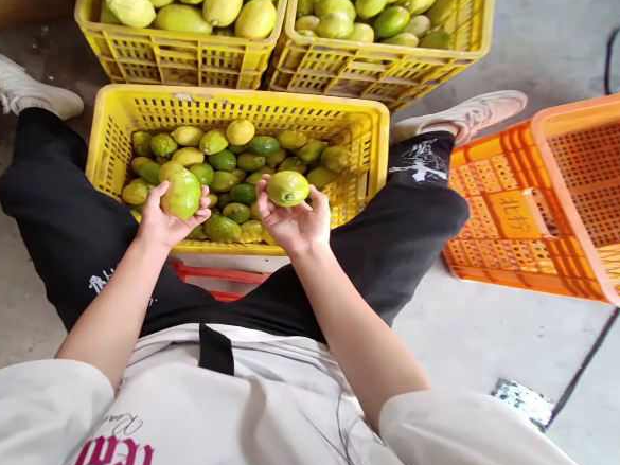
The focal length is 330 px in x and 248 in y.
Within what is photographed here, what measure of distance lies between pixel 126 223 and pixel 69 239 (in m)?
0.08

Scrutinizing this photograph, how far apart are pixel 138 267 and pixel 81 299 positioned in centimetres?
9.3

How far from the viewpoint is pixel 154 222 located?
39.1 cm

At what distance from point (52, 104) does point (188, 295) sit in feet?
2.03

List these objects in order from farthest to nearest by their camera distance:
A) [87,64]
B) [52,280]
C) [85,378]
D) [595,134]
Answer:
[595,134], [87,64], [52,280], [85,378]

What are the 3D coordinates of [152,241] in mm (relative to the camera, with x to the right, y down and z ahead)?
(-200, 16, 390)

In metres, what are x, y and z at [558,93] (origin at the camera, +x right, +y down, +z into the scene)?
(0.593, -0.468, 1.059)

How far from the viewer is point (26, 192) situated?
0.36 metres

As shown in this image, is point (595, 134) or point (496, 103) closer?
point (496, 103)

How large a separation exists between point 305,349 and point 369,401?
0.07 meters

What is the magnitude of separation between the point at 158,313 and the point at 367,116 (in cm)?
54.3

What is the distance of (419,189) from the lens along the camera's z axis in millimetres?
571

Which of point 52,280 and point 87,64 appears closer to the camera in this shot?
point 52,280

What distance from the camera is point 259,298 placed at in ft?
1.39

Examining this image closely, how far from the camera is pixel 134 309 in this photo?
32.9 centimetres

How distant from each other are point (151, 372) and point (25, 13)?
103.3cm

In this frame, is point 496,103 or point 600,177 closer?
point 496,103

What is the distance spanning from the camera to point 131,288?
1.105 ft

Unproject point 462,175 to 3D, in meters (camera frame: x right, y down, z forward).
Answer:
(0.281, -0.149, 0.770)

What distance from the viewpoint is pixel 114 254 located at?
0.37 m

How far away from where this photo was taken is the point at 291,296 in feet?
1.40

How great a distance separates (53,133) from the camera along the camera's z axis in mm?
494

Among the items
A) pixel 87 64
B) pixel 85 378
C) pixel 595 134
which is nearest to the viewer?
pixel 85 378
